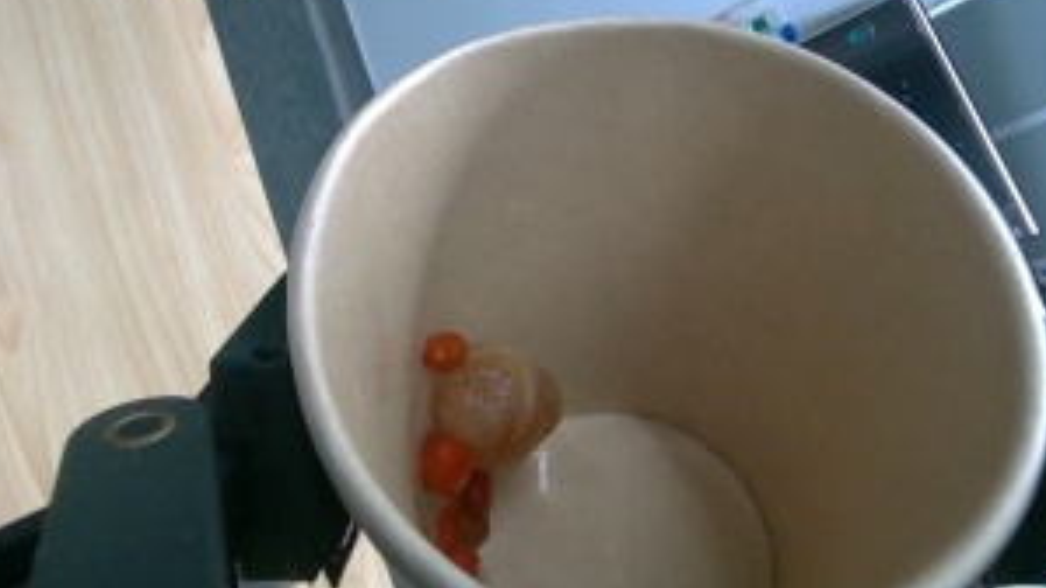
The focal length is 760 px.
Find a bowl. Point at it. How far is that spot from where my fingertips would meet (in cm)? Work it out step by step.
Where the fingertips would meet: at (610, 271), depth ~ 11.2 cm
Bowl: at (631, 197), depth ~ 11.8 cm
Forward = object depth - fingertip depth = 11.8 - 11.2 = 0.6 cm
Right of the fingertips ~ 0.4 cm
Down from the fingertips ~ -1.1 cm
Straight-line distance = sqrt(forward**2 + right**2 + down**2) = sqrt(0.6**2 + 0.4**2 + (-1.1)**2) = 1.3 cm
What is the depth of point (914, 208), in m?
0.086
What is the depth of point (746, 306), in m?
0.119
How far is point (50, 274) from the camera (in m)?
0.373
